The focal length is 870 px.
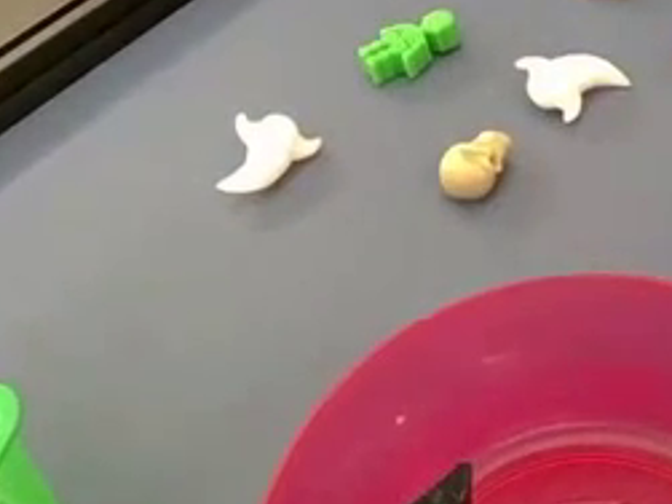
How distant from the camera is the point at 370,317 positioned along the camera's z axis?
0.786ft

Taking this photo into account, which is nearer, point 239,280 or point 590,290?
point 590,290

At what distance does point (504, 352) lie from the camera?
7.21 inches

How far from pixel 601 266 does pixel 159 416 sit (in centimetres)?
12.5

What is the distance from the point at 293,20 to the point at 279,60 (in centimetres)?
2.3

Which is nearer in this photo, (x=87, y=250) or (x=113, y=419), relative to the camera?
(x=113, y=419)

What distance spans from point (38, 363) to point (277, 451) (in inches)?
3.26

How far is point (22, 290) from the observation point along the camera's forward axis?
284mm

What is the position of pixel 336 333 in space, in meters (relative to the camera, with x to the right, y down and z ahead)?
(0.001, 0.023, 0.239)

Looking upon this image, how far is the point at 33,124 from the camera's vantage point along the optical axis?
1.113 feet

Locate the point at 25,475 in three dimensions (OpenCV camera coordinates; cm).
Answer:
(-6.1, 4.5, 18.1)

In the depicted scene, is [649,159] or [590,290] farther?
[649,159]

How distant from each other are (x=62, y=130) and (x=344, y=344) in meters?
0.15

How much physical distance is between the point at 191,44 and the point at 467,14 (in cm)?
10.5

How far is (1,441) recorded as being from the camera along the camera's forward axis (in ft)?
0.56

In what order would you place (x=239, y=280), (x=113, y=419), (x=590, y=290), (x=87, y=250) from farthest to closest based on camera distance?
(x=87, y=250), (x=239, y=280), (x=113, y=419), (x=590, y=290)

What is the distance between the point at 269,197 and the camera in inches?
11.08

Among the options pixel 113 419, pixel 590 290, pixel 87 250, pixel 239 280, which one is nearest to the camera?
pixel 590 290

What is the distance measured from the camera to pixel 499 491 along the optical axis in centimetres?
19.1

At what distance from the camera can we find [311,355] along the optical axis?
9.33 inches

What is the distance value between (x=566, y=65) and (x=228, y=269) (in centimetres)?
12.3

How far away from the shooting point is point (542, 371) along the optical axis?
0.18m

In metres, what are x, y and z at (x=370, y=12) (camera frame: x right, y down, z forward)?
(0.014, -0.088, 0.332)
